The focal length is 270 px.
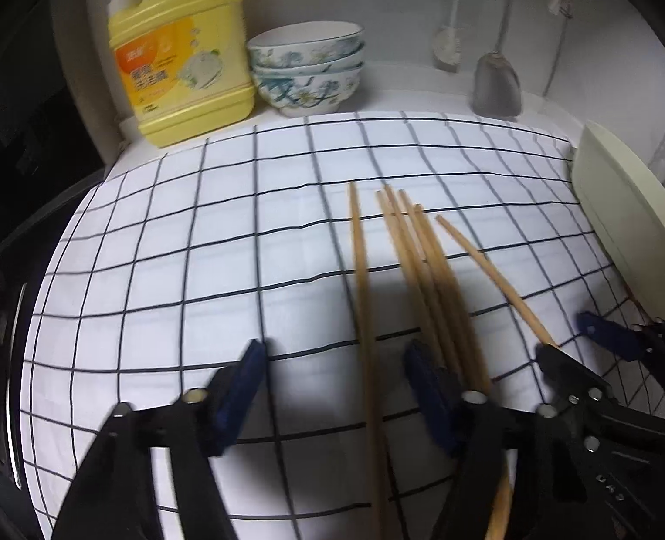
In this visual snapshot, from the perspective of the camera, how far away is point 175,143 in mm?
242

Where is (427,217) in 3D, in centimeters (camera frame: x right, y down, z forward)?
(6.3, -3.5, 16.9)

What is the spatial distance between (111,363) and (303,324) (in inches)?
4.82

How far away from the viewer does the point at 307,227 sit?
0.534ft

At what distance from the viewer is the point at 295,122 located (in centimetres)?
21.6

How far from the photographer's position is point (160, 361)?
4.58 inches

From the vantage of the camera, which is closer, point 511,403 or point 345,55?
point 511,403

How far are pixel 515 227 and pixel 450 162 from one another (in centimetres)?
8.1

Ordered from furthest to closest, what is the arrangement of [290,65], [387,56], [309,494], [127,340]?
1. [387,56]
2. [290,65]
3. [127,340]
4. [309,494]

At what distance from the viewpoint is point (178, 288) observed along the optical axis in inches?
5.52

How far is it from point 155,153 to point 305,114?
178mm

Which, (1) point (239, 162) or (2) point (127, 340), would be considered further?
(1) point (239, 162)

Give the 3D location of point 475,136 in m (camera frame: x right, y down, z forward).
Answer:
(0.148, -0.140, 0.223)

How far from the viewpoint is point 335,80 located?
0.662 ft

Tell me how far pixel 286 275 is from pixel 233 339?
0.045 metres

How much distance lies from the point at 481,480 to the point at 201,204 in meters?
0.212

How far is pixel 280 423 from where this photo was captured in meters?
0.103

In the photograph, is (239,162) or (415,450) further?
(239,162)

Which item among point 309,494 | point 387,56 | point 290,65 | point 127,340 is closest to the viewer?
point 309,494

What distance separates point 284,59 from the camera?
0.177m

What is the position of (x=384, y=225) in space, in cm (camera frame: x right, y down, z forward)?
(3.2, -2.8, 16.3)

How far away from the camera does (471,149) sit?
0.709ft

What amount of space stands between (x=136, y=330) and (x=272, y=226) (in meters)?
0.108
